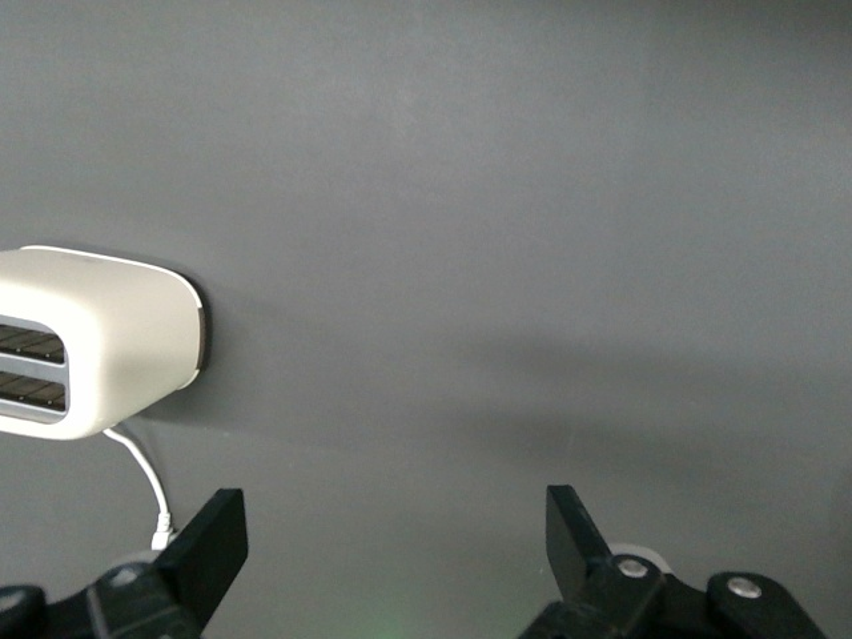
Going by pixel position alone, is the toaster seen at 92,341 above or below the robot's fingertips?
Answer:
above
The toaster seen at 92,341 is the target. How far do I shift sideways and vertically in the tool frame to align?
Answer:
left: 0.252 m, up: 0.029 m
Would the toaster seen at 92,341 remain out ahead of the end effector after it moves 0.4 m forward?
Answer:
nope
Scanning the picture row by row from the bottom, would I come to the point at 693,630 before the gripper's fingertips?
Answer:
yep
